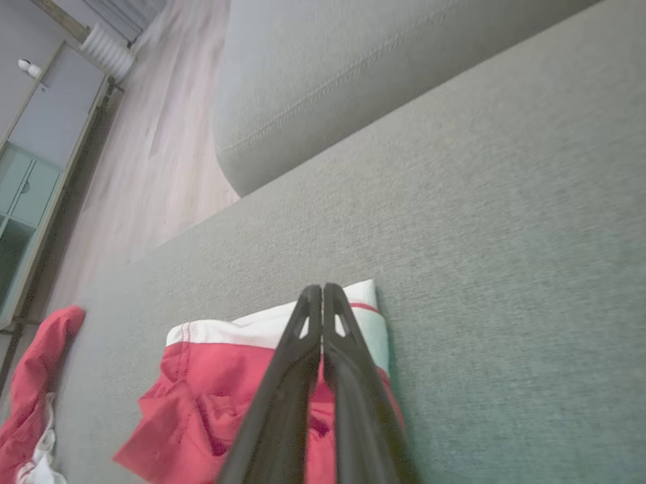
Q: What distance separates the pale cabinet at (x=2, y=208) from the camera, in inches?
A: 68.8 inches
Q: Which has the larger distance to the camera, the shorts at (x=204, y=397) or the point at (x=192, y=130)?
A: the point at (x=192, y=130)
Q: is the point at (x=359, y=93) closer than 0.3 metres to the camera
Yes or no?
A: no
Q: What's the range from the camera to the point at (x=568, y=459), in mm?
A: 125 millimetres
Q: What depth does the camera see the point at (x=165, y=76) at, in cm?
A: 220.4 centimetres
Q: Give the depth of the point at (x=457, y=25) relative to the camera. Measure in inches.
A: 14.7 inches
